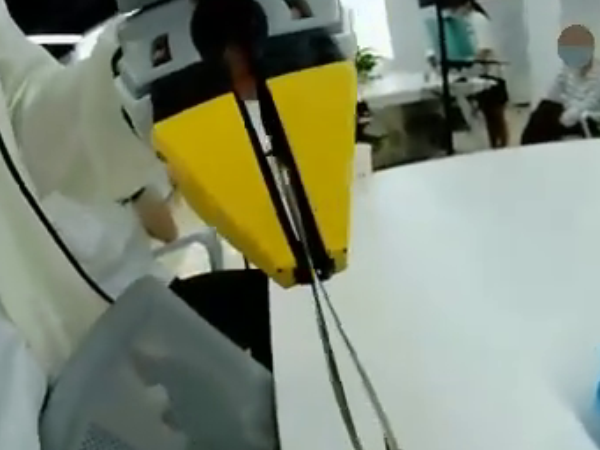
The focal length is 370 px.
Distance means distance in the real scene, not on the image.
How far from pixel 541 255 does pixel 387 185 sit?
0.345 metres

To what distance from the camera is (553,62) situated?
304.0cm

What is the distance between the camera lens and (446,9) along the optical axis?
5.016ft

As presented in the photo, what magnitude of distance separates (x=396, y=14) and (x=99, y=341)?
454.0 cm

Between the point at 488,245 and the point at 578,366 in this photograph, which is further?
the point at 488,245

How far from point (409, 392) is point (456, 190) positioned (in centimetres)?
41.9

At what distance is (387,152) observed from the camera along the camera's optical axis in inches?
104.06

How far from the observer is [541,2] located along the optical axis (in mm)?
2833

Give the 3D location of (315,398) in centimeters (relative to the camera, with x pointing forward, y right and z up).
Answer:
(29.8, 0.9, -14.9)

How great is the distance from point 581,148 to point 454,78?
1608 mm

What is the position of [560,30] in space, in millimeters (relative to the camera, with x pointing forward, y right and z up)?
(2790, 2440, 2212)

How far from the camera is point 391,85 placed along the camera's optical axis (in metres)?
2.315

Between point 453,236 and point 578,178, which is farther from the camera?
point 578,178

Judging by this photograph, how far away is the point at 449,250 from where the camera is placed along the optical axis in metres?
0.440

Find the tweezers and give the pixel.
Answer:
(340, 385)

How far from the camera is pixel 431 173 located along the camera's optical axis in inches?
27.26

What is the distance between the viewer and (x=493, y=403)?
0.235 meters

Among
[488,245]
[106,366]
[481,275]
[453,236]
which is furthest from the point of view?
[453,236]
